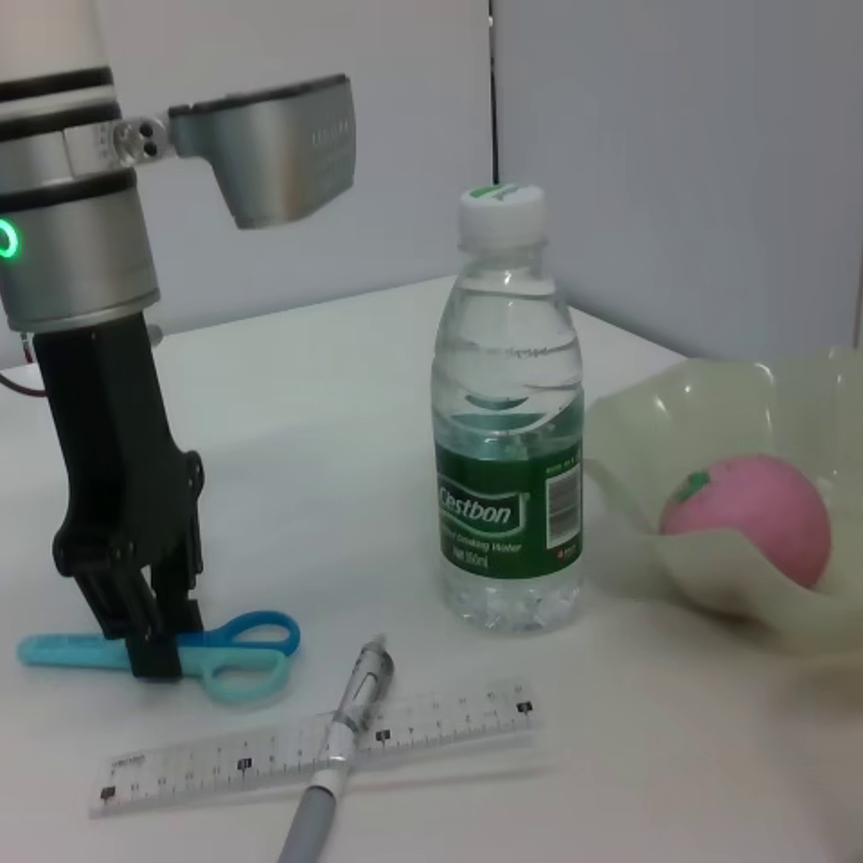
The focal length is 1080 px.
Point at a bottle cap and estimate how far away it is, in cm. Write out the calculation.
Position in the image: (500, 216)
Edges: (458, 220), (544, 214)
Apparent size = √((544 - 458)² + (220 - 214)²) = 86 px
Actual size ≈ 3.1 cm
Depth = focal length × actual size / apparent size = 1080 × 3.1 / 86 = 38.9 cm
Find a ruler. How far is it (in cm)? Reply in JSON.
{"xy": [284, 754], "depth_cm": 38.6}
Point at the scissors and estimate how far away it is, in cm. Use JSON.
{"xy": [213, 651], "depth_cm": 44.7}
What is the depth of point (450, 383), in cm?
42.3
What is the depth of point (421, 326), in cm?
82.4
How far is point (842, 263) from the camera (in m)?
0.579
